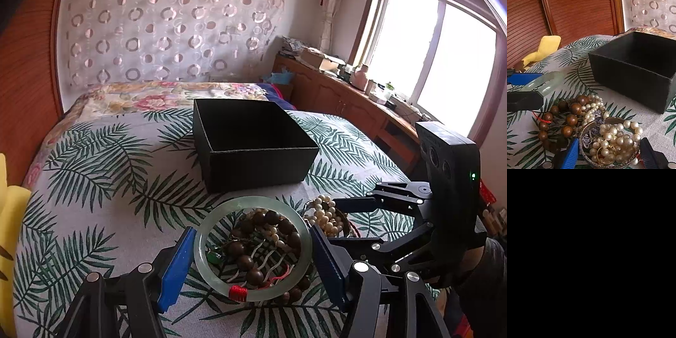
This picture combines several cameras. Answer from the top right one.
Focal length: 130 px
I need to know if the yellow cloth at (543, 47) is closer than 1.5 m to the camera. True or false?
True.

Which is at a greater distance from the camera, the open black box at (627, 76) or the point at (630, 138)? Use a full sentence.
Of the open black box at (627, 76) and the point at (630, 138), the more remote from the camera is the open black box at (627, 76).

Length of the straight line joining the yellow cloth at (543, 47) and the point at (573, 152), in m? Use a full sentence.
The actual distance between the yellow cloth at (543, 47) and the point at (573, 152) is close to 0.612 m.

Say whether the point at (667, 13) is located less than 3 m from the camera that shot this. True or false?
True.

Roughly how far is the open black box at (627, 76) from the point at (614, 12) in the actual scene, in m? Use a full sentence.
The vector from the open black box at (627, 76) to the point at (614, 12) has a length of 1.314 m.

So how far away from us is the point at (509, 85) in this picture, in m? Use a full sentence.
Seen from the camera, the point at (509, 85) lies at a depth of 0.329 m.

